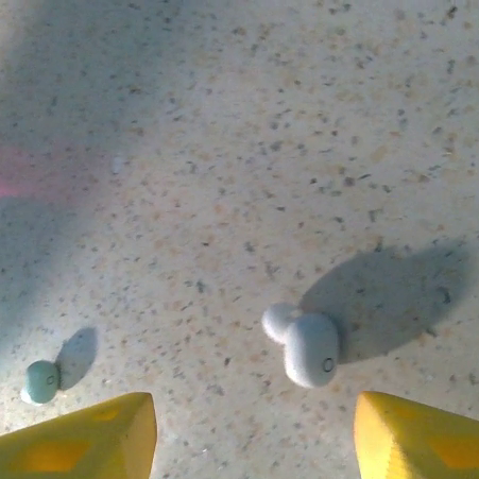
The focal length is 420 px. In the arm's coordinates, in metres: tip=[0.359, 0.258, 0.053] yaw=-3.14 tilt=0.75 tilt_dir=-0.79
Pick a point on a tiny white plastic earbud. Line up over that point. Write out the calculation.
Tiny white plastic earbud: at (311, 337)
Where the gripper would land: (320, 380)
Error right in the picture ≈ -0.002 m
Error up in the picture ≈ 0.013 m
Picture right, in the arm's axes = (cos(yaw), sin(yaw)) = (cos(-3.14), sin(-3.14)) = (-1.000, -0.002)
Picture up, in the arm's axes = (-sin(yaw), cos(yaw)) = (0.002, -1.000)
Move = error right · picture right + error up · picture up = -0.002 · (-1.000, -0.002) + 0.013 · (0.002, -1.000) = (0.002, -0.013) m
Goal = tip + move = (0.359, 0.258) + (0.002, -0.013) = (0.361, 0.245) m
Length of the move = √(0.002² + (-0.013)²) = 0.013 m
Lined up before the move (within 0.02 m)? 0.013 < 0.02, so yes
